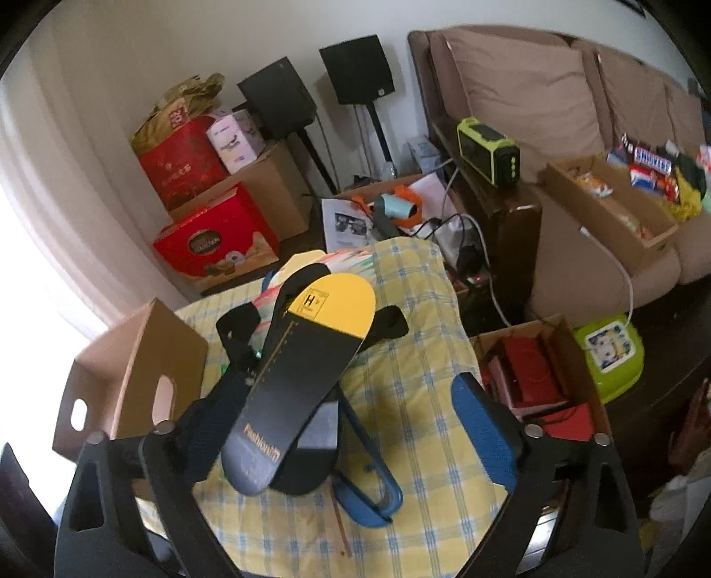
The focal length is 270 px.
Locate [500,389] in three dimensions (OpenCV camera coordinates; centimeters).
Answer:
(27.6, 17.2, 42.1)

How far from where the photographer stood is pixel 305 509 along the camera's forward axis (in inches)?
7.31

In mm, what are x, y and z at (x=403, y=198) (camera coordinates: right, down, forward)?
(148, -261, 695)

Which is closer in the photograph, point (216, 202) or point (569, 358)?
point (569, 358)

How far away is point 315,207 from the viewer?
0.891m

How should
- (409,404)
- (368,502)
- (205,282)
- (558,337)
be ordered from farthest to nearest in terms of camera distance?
(205,282), (558,337), (409,404), (368,502)

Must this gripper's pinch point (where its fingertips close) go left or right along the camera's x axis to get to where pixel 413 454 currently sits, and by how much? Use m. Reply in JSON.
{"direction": "right", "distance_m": 0.053}

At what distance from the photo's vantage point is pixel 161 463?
4.9cm

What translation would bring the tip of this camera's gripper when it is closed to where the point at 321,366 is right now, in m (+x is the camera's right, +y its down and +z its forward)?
(-0.023, 0.020, 0.082)

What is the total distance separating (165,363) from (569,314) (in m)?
0.688

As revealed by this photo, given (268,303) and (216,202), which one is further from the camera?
(216,202)

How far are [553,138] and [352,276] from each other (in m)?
0.779

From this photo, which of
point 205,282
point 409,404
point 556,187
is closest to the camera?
point 409,404

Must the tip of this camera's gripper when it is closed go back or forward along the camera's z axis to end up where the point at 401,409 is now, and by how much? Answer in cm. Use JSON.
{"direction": "forward", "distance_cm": 9.7}

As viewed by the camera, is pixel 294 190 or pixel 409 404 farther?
pixel 294 190

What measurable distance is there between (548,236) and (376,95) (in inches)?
25.16

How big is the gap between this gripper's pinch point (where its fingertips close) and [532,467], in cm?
9.4

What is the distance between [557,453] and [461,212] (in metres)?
0.692

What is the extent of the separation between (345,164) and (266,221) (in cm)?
46.4

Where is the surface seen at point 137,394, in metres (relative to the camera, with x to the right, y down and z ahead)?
(-0.226, 0.106, 0.213)

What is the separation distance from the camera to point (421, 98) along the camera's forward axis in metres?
0.819

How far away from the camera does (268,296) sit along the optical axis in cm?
34.8

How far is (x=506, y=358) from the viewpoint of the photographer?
432mm

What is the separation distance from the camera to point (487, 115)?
564 mm

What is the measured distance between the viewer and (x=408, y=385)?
0.783 ft

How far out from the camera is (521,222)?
36.5 centimetres

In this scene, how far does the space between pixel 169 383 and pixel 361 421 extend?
24.2 cm
